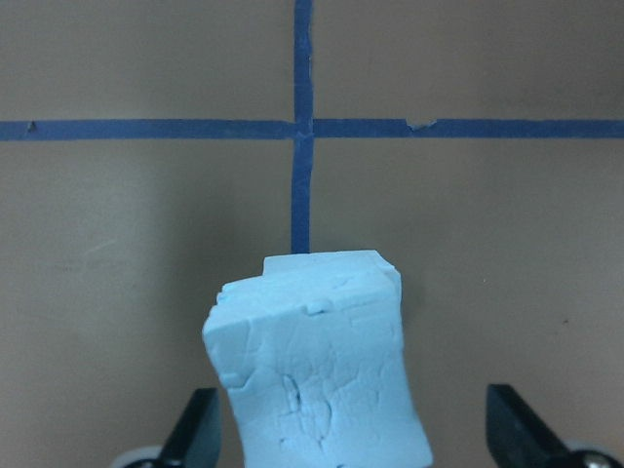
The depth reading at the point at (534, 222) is 25.0 centimetres.
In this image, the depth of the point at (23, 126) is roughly 23.1 centimetres.
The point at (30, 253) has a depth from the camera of 24.1 centimetres.
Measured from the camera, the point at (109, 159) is 23.5 centimetres away.
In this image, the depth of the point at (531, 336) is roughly 26.0 centimetres.
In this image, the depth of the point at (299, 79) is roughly 23.2 centimetres.
